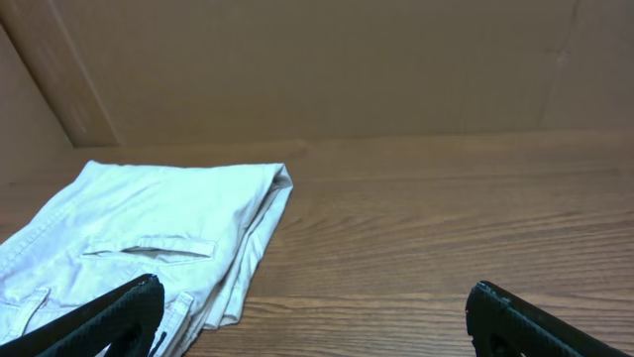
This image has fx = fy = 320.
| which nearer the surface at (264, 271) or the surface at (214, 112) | the surface at (264, 271) |
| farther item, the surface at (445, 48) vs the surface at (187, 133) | the surface at (187, 133) |
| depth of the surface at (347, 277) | 12.5 in |
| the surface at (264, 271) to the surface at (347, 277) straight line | 3.3 in |
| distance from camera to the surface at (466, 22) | 19.8 in |
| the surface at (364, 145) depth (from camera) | 22.9 in |
